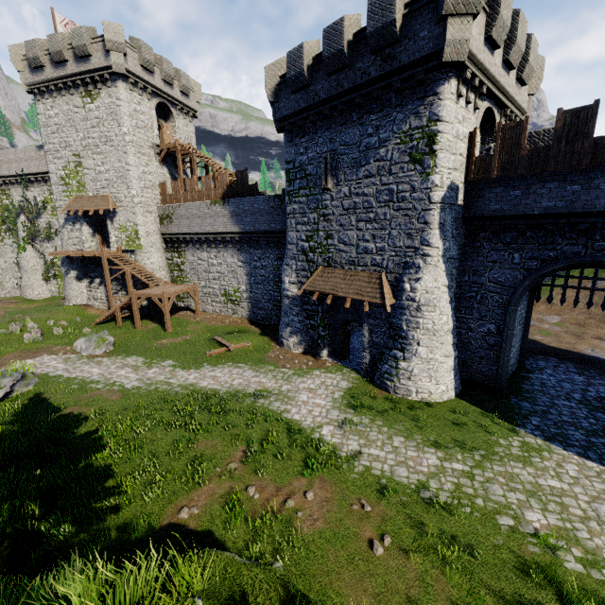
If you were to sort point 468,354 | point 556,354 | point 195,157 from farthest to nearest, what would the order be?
point 195,157
point 556,354
point 468,354

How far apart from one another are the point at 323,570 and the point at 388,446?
16.5 ft

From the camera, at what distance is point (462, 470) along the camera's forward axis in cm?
1018

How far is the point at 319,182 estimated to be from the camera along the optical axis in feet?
56.1

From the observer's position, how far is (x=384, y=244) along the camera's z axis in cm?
1482

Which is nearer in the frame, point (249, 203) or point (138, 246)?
point (249, 203)

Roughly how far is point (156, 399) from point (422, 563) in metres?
12.7

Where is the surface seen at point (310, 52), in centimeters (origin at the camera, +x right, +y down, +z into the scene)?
(41, -1266, 1532)

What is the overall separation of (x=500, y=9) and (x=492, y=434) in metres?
16.3

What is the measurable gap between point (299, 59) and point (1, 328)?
28.6 m

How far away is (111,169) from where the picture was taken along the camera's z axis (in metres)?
26.6

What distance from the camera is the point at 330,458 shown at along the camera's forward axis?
35.6ft

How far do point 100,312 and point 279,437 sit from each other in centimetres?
2584

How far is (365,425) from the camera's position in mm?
12320

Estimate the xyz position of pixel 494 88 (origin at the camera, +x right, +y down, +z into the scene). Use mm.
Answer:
(8903, -9909, 14000)

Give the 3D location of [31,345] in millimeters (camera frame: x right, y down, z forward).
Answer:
(-19641, 3119, 21938)

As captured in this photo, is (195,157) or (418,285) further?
(195,157)

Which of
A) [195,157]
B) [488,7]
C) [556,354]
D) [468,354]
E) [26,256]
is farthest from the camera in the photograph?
[26,256]

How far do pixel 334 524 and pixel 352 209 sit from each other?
527 inches

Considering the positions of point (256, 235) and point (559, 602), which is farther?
point (256, 235)

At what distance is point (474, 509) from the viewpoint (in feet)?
28.7

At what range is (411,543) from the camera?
7859mm

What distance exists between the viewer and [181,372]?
17.6 m
